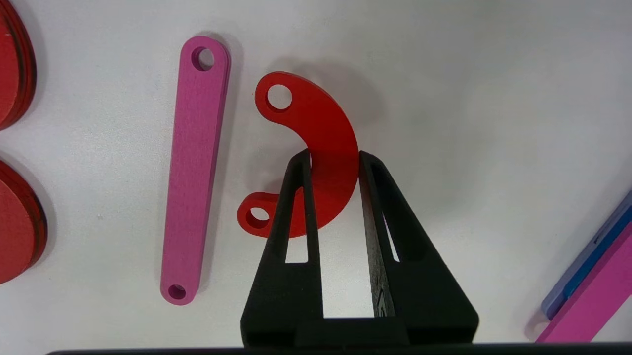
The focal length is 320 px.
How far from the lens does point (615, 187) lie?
13.8cm

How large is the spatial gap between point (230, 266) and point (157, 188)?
5.2 centimetres

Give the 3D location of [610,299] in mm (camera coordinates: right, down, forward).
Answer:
(135, 56, 143)

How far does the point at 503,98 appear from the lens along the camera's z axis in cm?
13.0

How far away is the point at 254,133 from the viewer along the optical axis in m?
0.139

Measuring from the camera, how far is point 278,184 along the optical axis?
0.146 m

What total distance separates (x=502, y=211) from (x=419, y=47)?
0.083m

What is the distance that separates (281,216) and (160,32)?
0.311 feet

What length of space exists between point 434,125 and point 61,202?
17.9 cm

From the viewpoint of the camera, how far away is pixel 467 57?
0.414 ft

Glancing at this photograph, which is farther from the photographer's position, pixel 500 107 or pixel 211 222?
pixel 211 222

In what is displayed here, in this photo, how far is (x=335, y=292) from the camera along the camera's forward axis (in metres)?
0.162

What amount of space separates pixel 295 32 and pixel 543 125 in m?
0.110

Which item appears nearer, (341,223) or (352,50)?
(352,50)

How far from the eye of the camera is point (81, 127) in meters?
0.142

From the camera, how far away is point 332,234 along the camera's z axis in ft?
0.499

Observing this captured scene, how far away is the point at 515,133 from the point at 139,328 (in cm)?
21.4

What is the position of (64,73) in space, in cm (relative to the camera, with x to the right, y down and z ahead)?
(-10.7, -4.4, 13.5)

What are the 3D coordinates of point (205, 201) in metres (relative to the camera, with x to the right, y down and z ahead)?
(-0.048, 0.012, 0.143)

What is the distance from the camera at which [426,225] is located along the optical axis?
5.83 inches
